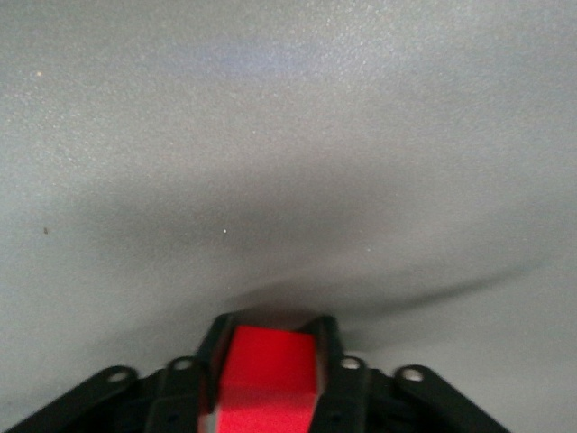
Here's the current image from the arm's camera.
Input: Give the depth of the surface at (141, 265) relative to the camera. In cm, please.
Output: Roughly 14.2 centimetres.
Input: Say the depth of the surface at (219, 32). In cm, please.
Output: About 11.9 centimetres from the camera.
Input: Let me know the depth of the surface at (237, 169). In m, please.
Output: Around 0.131 metres.
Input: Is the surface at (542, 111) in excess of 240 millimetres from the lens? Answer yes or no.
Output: no
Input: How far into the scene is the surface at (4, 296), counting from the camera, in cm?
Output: 14.5 centimetres, roughly.
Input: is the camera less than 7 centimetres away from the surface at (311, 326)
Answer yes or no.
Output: no
